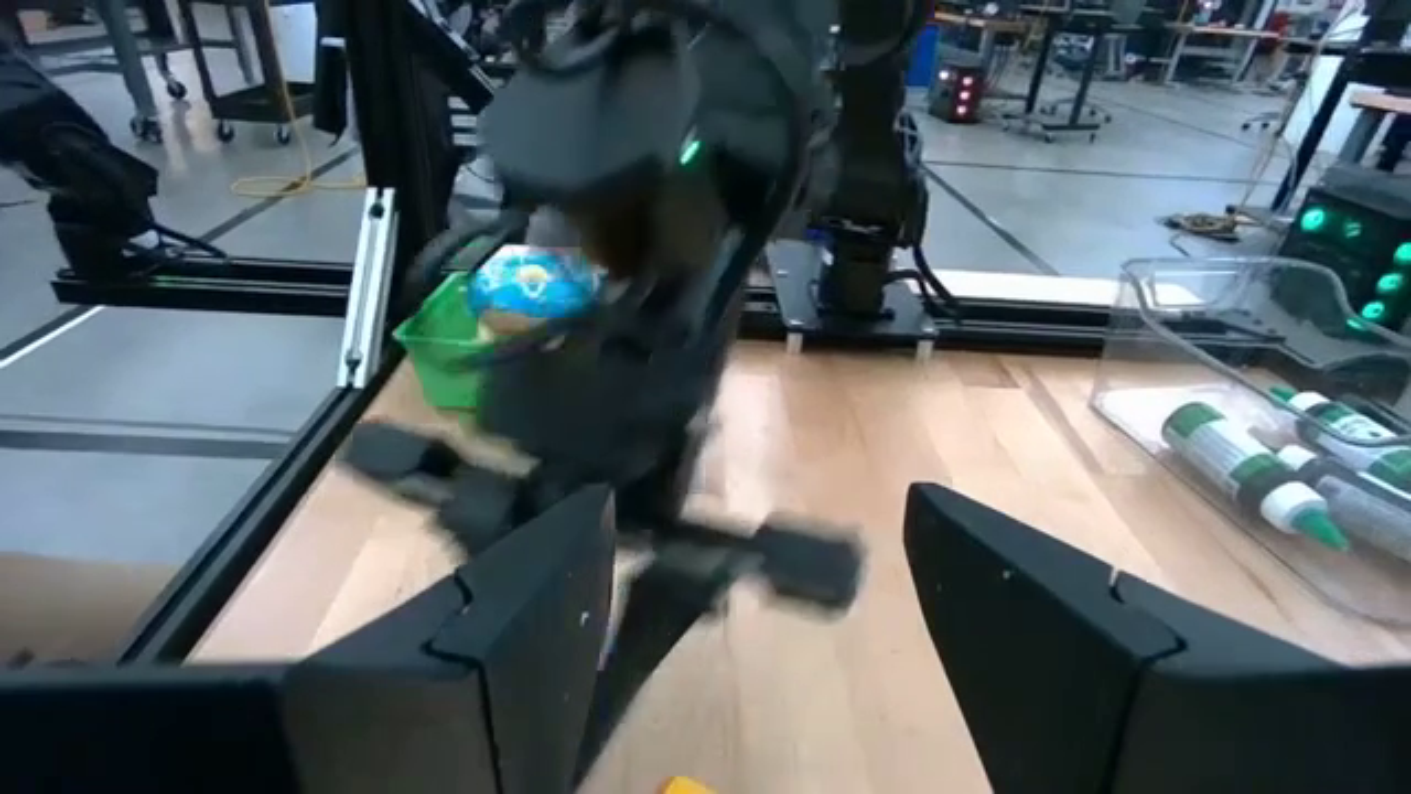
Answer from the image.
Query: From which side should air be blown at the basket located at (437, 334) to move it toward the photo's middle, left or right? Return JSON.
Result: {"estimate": "left"}
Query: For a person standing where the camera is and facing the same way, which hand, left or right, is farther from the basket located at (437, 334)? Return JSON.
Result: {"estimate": "right"}
